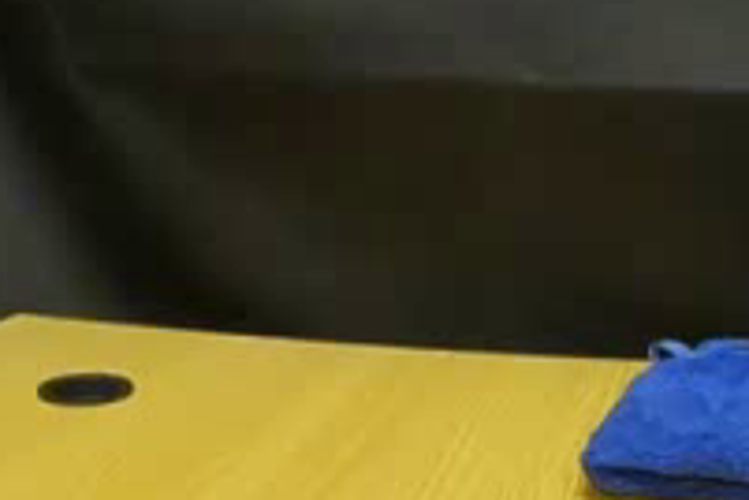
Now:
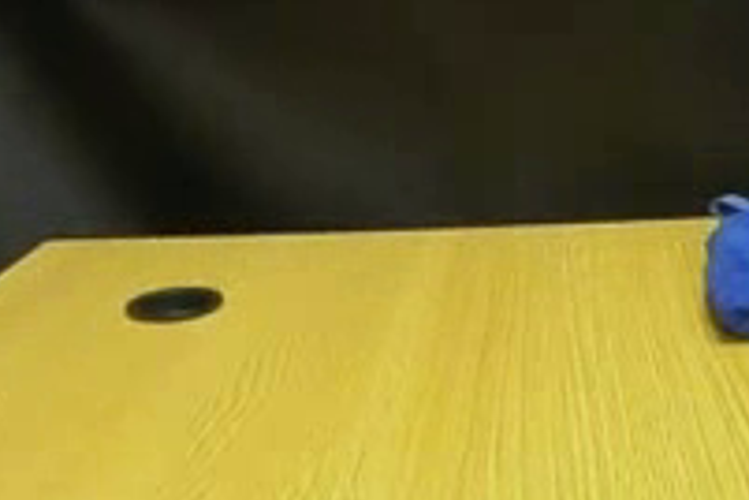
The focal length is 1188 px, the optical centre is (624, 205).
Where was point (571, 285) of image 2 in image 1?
[471, 418]
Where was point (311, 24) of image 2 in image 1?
[282, 123]
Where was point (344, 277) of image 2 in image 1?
[257, 384]
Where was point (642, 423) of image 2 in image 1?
out of view
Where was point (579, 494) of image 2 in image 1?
out of view
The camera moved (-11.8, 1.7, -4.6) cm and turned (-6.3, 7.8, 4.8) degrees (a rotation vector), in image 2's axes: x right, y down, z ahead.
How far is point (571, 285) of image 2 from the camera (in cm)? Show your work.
Same point in image 1: (471, 418)
Lens distortion: too large to triangulate
Depth by eye ≈ 62.7 cm
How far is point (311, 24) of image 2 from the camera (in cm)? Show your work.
Same point in image 1: (282, 123)
Lens distortion: too large to triangulate
Depth by eye ≈ 71.3 cm
